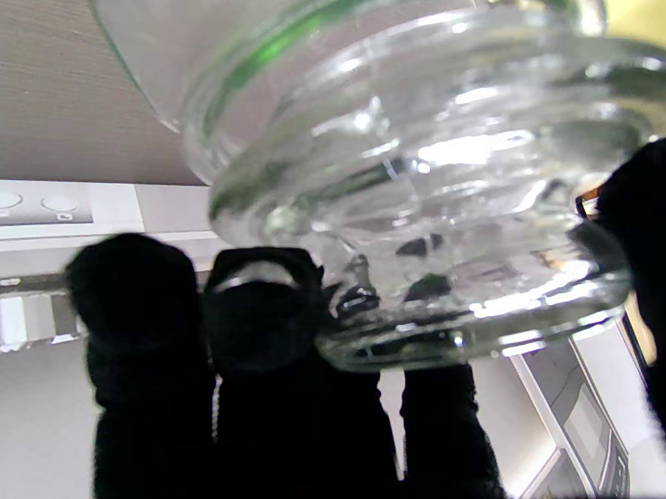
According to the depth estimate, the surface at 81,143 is 11.5 in from the camera.
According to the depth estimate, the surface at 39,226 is 12.8 in from the camera.
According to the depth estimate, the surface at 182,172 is 15.0 in from the camera.
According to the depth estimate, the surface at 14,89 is 8.8 in from the camera.
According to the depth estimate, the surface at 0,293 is 11.4 in from the camera.
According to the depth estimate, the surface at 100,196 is 14.3 in from the camera.
